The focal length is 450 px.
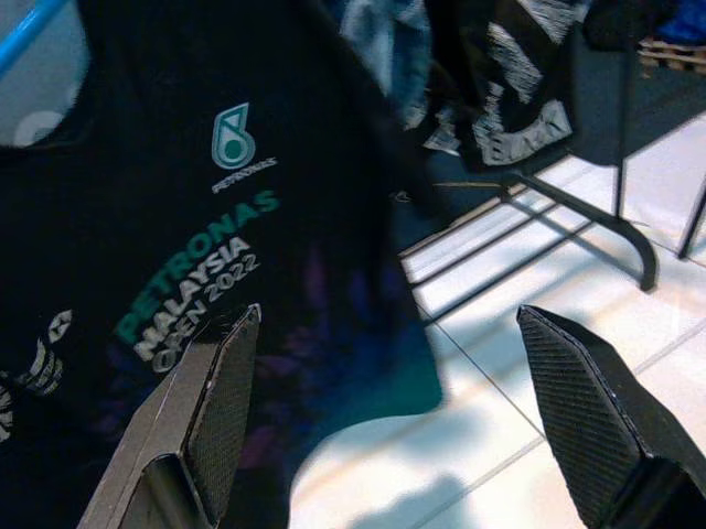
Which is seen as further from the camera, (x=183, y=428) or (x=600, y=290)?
(x=600, y=290)

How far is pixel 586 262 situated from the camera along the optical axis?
102.8 centimetres

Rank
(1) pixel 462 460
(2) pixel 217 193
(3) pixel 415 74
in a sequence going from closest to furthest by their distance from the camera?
(2) pixel 217 193, (3) pixel 415 74, (1) pixel 462 460

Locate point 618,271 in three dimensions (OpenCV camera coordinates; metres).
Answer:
(0.590, 0.031, 0.985)

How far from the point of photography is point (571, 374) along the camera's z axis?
89mm

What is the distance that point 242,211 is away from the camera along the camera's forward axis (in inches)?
15.43

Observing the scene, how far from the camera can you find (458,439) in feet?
2.750

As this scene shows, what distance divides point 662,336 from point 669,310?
6.7 centimetres

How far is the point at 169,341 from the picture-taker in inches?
15.48

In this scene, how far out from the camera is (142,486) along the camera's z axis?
0.066m

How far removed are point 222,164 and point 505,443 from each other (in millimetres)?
721

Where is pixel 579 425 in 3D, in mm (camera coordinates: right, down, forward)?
(43, 32, 84)

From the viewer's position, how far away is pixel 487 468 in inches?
31.06

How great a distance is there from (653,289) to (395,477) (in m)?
0.654

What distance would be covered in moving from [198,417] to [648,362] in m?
0.963

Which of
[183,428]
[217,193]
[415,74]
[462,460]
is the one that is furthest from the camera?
[462,460]

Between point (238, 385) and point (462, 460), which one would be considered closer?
point (238, 385)

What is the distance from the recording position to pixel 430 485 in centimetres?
79.6

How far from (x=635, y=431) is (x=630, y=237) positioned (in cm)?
98.7

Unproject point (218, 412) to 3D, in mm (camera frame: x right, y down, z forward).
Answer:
(-24, 28, 81)

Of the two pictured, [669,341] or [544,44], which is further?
[669,341]

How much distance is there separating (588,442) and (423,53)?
536mm

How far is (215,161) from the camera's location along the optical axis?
1.169 ft
